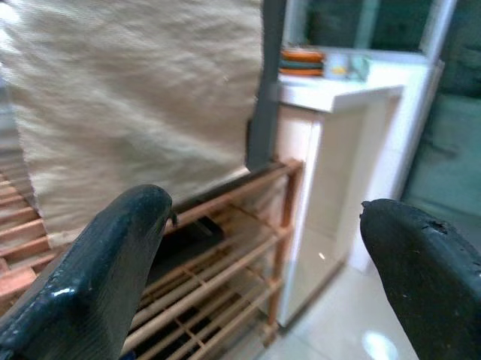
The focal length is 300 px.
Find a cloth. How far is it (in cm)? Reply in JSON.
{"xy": [136, 98], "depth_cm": 35.3}
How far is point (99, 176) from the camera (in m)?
0.353
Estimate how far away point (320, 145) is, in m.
0.696
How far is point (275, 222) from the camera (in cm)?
80.6
